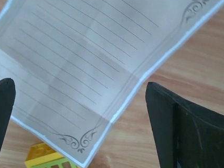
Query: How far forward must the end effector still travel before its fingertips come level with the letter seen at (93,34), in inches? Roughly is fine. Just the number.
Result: 4
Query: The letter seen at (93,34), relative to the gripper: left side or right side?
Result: right
